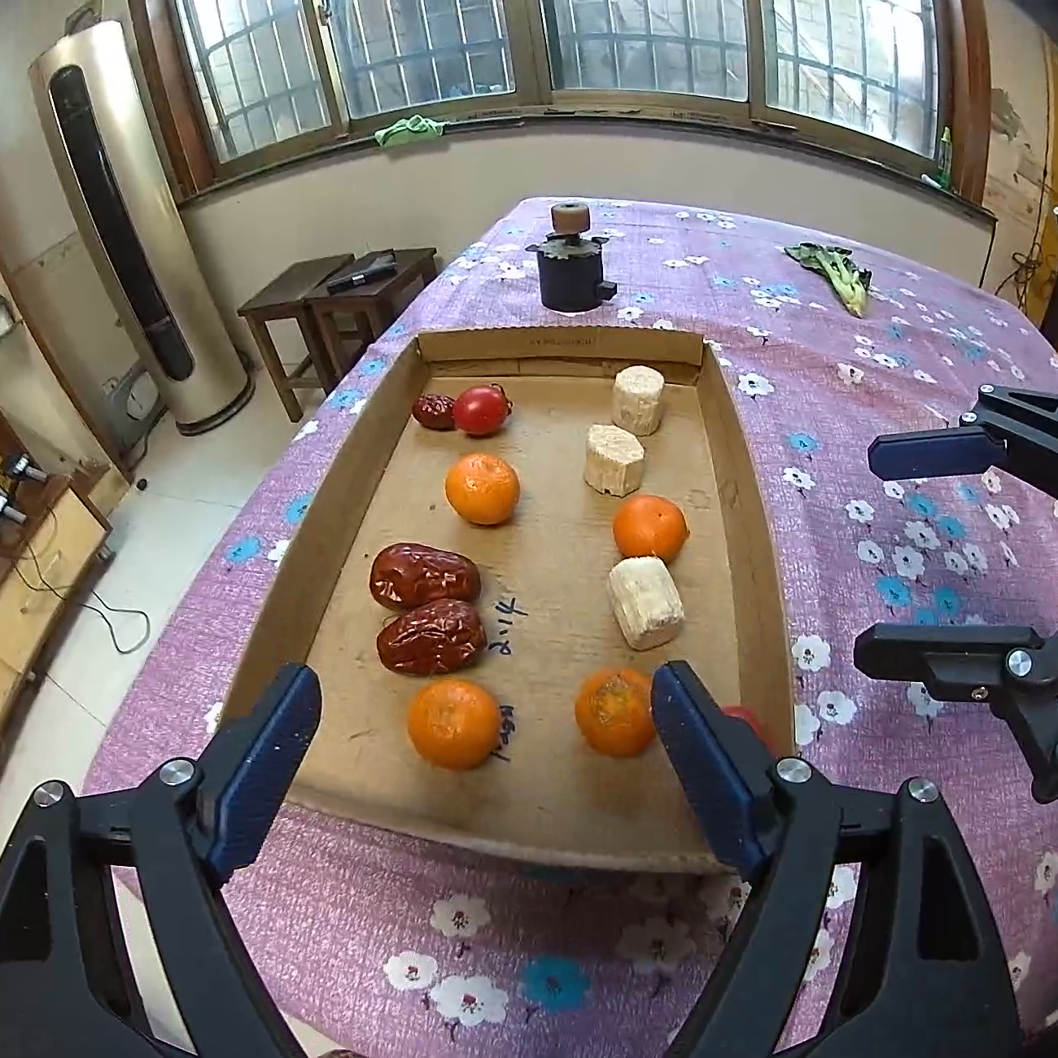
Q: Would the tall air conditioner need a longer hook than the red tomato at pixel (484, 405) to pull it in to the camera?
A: Yes
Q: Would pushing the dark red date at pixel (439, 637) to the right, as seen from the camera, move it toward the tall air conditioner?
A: No
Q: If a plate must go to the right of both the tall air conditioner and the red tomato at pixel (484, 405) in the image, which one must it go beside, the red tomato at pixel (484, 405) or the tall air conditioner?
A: The red tomato
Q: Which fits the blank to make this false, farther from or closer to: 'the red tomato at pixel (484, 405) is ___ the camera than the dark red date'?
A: Closer to
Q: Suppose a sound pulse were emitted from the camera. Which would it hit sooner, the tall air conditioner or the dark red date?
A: The dark red date
